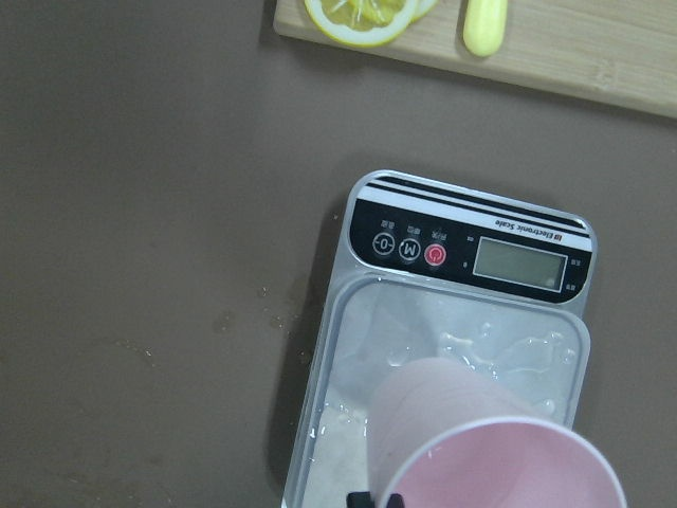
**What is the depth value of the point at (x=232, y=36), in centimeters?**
26.0 cm

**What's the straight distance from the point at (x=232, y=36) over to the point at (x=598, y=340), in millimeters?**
283 mm

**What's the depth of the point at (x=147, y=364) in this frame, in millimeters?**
267 mm

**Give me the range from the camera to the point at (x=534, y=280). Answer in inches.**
10.9 in

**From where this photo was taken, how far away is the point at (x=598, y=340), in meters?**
0.311 m

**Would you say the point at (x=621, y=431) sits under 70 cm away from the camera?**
Yes

